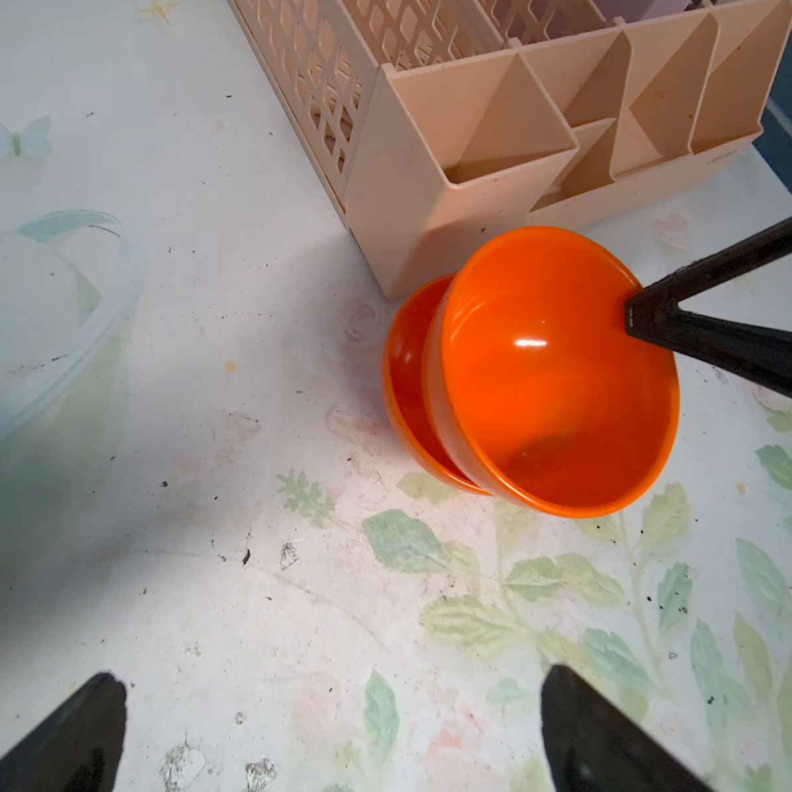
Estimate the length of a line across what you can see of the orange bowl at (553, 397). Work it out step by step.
Real size ≈ 11.1 cm
Opposite edges: (430, 331), (677, 410)
Size in pixels = sqrt((677 - 430)^2 + (410 - 331)^2) = 259 px
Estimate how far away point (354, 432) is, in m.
0.26
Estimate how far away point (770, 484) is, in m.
0.31
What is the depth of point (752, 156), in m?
0.41
